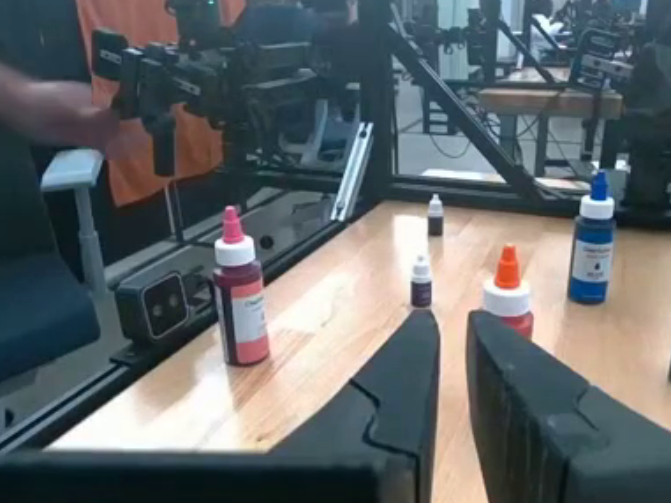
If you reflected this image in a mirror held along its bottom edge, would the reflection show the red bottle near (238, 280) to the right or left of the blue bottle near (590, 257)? Left
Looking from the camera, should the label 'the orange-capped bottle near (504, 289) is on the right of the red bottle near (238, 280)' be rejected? No
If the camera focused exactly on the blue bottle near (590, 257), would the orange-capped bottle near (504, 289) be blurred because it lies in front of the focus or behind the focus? In front of the focus
